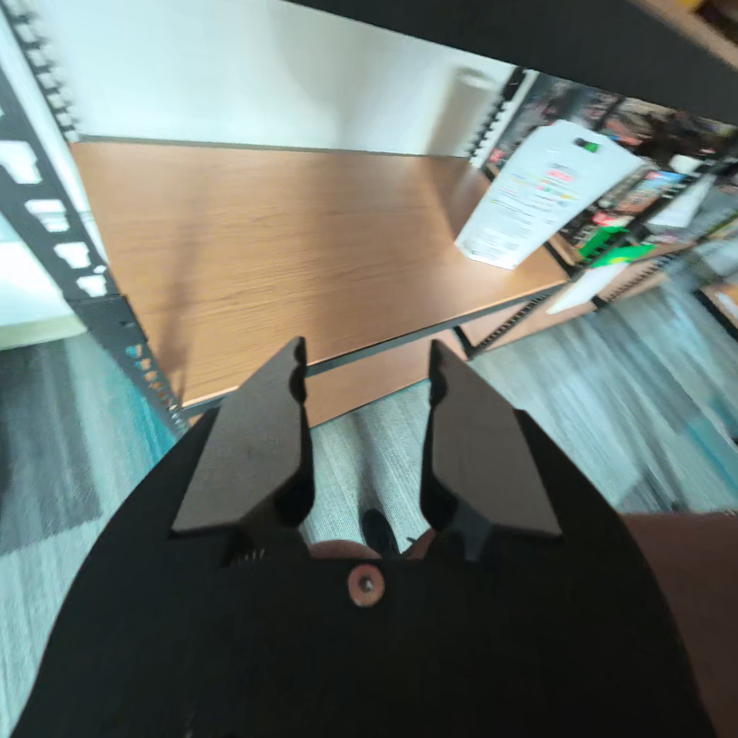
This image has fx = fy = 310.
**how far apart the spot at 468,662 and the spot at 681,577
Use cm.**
approx. 19.5 cm

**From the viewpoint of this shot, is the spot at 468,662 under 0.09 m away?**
yep

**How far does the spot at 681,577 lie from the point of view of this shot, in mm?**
approx. 156 mm

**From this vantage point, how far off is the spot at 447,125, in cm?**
approx. 103.0 cm

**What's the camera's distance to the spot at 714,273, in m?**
approx. 3.213 m

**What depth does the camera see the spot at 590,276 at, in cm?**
approx. 116.9 cm

